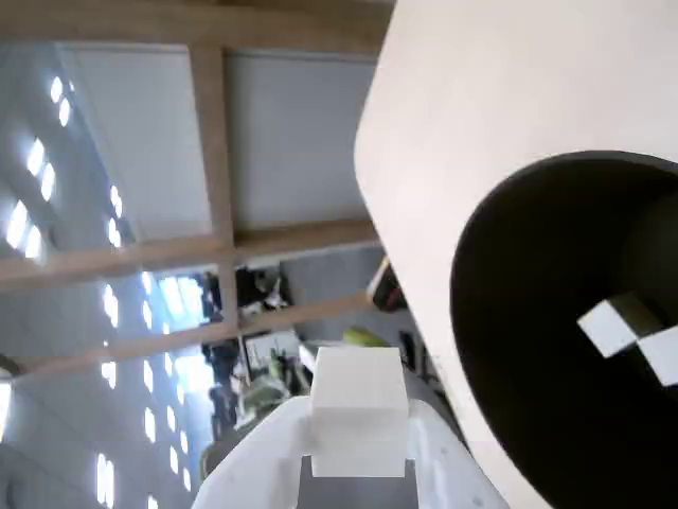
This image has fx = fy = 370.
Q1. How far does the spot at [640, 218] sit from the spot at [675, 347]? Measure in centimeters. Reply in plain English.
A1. A string stretched from the spot at [675, 347] to the spot at [640, 218] would measure 6.5 cm.

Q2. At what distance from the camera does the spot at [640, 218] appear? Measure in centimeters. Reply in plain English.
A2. The spot at [640, 218] is at a depth of 18.1 cm.

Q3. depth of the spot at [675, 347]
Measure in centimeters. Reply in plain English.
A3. The estimated depth of the spot at [675, 347] from the camera is 15.4 cm.

